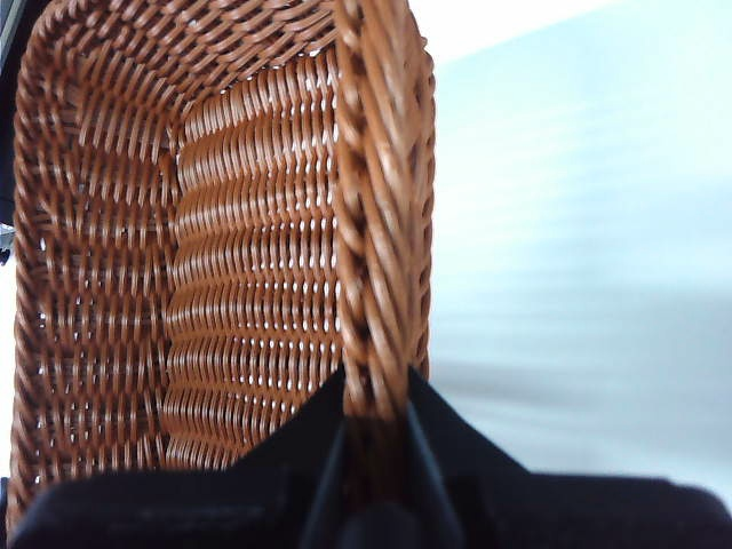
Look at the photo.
closest to cam between the spot at x=703, y=408 and the spot at x=455, y=192?
spot at x=703, y=408
closest to cam between the spot at x=694, y=296 and the spot at x=352, y=333?
spot at x=352, y=333
depth from camera for the spot at x=138, y=454
Use cm.
24.1
Is the spot at x=116, y=64 nearer than 10 centimeters to the camera or not? Write 1 for yes and 0 for no.
0
Tell me the distance from the camera to the spot at x=676, y=341. Use cm.
22.0
Distance of the spot at x=703, y=408 relative to the spot at x=352, y=333, in cm?
17.5
what's the real distance the spot at x=138, y=454 to the spot at x=455, y=192
Use cm.
22.2
